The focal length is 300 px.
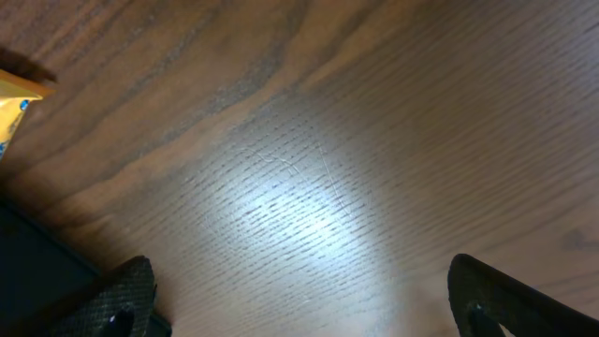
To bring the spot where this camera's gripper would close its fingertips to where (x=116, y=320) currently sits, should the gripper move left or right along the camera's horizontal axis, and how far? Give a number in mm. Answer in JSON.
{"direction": "left", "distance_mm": 48}

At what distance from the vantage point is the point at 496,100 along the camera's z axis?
162 millimetres

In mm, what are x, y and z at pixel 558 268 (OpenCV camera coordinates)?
(191, 74, 219)

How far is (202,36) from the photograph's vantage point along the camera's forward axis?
144 millimetres

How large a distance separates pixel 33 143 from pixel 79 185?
1.25 inches

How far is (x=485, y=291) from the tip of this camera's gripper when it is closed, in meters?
0.052

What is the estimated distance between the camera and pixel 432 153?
0.175 meters

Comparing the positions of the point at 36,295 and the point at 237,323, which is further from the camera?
the point at 237,323

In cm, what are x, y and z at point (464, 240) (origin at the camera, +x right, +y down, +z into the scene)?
(11.4, 5.0, 20.5)

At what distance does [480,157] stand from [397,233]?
0.226 ft

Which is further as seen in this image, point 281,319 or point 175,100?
point 281,319

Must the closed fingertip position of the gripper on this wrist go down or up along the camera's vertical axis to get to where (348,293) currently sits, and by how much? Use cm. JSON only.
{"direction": "down", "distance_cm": 5.9}

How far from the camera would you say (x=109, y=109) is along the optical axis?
159 millimetres

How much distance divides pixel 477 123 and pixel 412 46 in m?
0.059

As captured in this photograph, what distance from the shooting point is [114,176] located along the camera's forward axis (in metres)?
0.176

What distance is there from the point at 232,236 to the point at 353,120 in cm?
10.6

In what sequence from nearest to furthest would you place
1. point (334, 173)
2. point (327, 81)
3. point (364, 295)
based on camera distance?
point (327, 81) < point (334, 173) < point (364, 295)

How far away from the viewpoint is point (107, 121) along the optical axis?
0.162 meters

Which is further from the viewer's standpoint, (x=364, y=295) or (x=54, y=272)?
(x=364, y=295)

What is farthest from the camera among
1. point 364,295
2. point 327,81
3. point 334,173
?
point 364,295

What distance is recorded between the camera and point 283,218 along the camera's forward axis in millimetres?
193

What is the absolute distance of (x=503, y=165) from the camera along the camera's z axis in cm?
18.0

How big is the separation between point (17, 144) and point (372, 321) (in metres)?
0.264

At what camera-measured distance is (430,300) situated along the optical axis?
9.10 inches

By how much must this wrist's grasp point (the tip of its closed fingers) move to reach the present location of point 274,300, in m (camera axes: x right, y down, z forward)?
(-0.016, 0.065, 0.132)

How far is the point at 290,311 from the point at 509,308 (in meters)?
0.189

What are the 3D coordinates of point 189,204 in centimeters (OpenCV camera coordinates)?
(-6.6, 2.3, 18.7)
